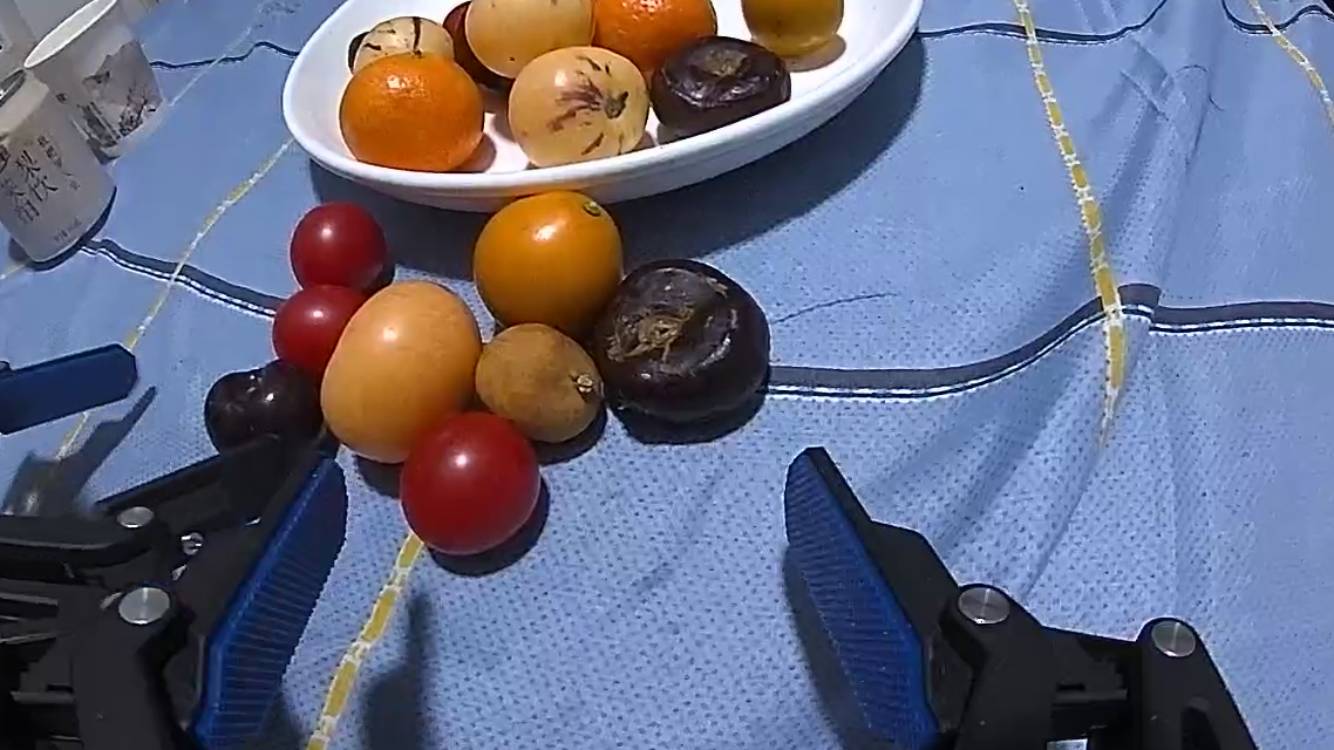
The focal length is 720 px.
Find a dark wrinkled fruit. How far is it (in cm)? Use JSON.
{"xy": [682, 340], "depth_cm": 15.7}
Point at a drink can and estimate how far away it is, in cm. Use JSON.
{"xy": [32, 184], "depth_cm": 28.3}
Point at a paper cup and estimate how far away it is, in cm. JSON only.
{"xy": [96, 73], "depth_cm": 33.6}
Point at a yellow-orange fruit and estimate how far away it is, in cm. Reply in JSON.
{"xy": [401, 372], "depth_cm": 15.5}
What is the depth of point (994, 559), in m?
0.110
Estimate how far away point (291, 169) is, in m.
0.292
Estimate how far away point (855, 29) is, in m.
0.244
